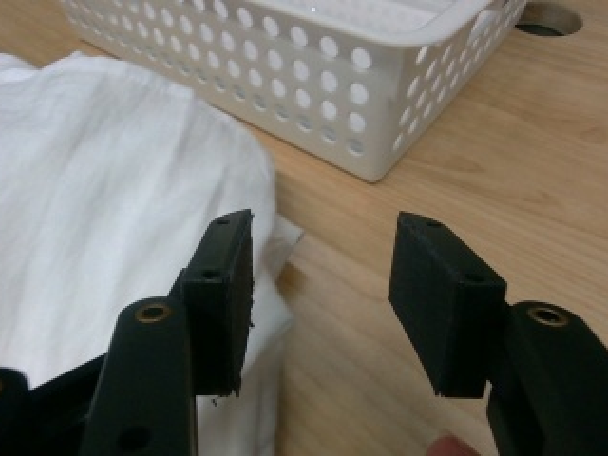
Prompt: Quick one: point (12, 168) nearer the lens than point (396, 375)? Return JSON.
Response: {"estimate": true}

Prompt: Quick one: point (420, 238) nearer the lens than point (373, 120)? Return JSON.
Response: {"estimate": true}

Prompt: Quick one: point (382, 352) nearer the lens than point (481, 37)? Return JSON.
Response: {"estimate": true}

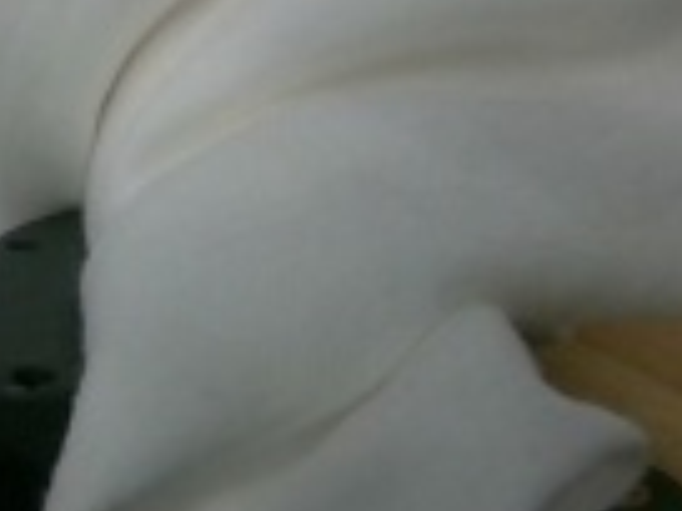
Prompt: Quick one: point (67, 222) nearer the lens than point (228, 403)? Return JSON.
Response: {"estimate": false}

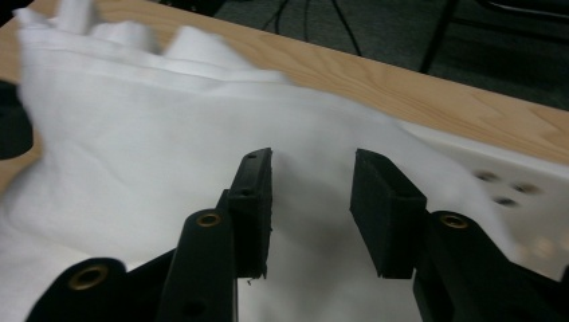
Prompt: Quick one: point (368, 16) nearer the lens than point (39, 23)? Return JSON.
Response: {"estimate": false}

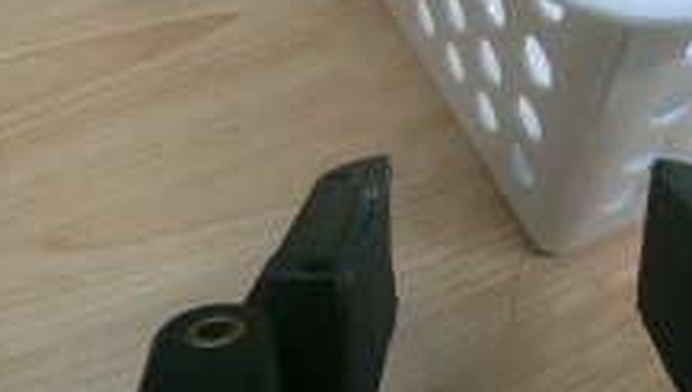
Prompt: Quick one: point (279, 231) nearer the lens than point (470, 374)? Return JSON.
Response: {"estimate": false}

